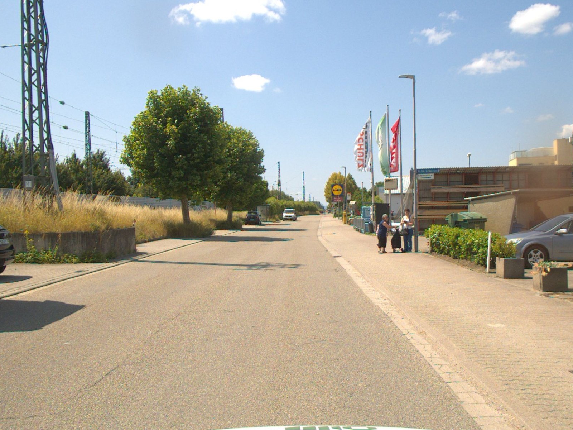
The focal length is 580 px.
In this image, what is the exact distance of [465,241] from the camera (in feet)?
56.0

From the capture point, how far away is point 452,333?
7.24 meters

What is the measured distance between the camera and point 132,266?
17.1 meters

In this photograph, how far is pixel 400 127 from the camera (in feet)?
130

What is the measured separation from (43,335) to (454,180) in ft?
166

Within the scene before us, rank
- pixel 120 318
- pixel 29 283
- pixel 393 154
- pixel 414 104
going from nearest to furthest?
pixel 120 318, pixel 29 283, pixel 414 104, pixel 393 154

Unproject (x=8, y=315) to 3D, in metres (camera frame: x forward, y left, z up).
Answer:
(8.97, 4.25, -1.47)

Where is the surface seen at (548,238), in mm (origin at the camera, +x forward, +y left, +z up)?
(15480, -7098, -603)

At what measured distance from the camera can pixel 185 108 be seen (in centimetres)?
3600

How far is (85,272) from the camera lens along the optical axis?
49.3ft

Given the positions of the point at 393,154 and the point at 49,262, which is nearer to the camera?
the point at 49,262

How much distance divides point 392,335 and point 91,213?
13.4 m

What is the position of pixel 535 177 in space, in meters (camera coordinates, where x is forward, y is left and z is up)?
(52.73, -22.90, 3.27)

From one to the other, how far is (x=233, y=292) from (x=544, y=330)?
584cm

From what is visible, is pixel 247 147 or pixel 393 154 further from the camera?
pixel 247 147

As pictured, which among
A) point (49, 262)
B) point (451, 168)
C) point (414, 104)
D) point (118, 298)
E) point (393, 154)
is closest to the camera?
point (118, 298)

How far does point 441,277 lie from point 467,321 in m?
5.58

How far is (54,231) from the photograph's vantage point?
708 inches

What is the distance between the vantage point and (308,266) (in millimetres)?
17206

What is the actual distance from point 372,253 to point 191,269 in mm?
7915

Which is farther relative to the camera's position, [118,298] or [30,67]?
[30,67]

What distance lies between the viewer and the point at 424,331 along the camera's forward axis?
24.9 feet

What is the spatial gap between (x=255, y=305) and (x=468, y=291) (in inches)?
165
